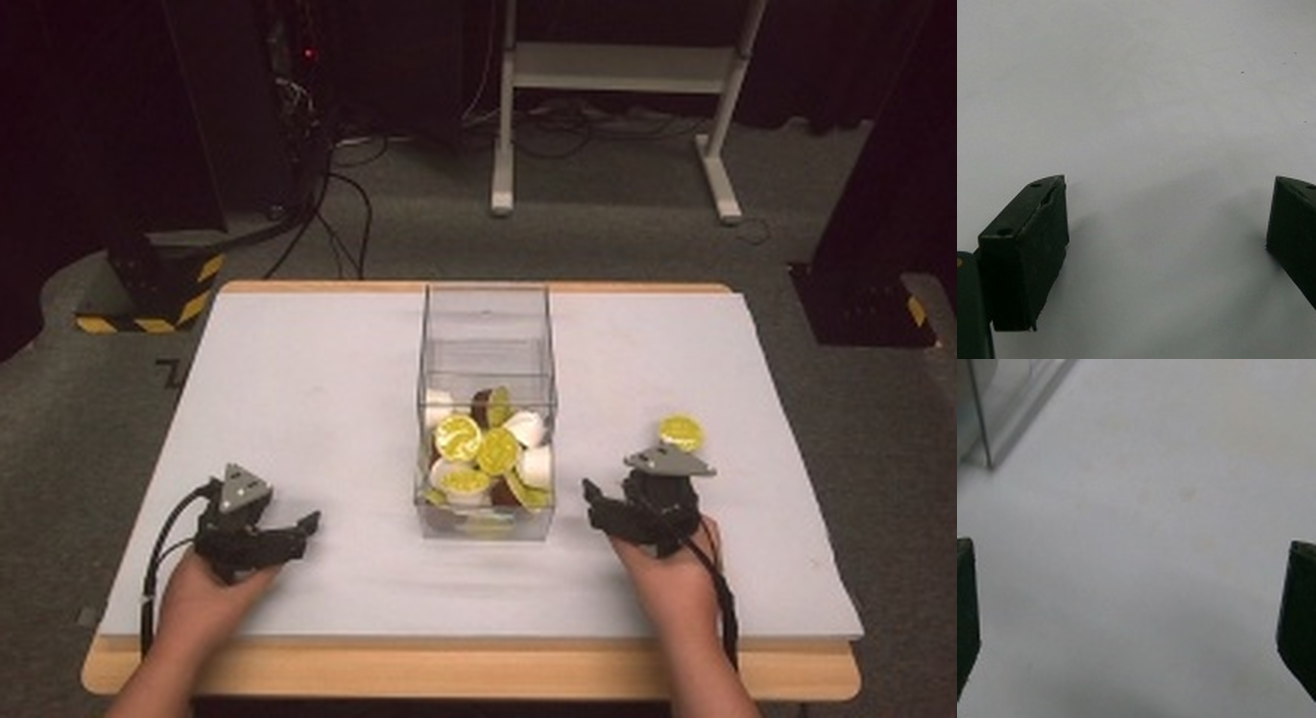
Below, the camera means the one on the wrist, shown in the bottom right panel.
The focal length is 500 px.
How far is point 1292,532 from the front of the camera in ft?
0.561

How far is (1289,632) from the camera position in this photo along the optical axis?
0.098 metres

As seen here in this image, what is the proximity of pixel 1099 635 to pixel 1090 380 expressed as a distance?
115mm

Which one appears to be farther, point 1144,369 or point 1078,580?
point 1144,369

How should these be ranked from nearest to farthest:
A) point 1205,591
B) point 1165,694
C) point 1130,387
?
point 1165,694 → point 1205,591 → point 1130,387

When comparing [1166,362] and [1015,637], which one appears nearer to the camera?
[1015,637]

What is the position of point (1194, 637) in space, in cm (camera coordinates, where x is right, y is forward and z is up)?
(1.6, 14.5, -2.9)

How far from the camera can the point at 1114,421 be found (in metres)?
0.195

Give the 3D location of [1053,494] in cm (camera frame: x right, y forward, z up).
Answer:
(-2.9, 17.0, 1.5)

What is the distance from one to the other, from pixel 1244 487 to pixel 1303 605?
0.092m

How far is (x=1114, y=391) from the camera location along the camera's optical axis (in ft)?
0.674

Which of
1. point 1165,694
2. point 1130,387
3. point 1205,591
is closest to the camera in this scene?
point 1165,694

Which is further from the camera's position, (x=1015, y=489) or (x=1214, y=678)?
(x=1015, y=489)

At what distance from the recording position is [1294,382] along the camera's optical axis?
21.9 centimetres

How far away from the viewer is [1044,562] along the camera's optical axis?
15.4 cm

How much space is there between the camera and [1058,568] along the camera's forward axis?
15.3 centimetres

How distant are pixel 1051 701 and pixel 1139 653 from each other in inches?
1.10

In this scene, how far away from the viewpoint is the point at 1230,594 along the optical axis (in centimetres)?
15.4

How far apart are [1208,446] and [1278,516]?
0.039 m

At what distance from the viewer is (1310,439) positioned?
19.9 cm

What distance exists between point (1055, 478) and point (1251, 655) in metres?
0.088

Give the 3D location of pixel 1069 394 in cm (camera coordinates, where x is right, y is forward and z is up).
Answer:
(-2.8, 20.2, 5.9)
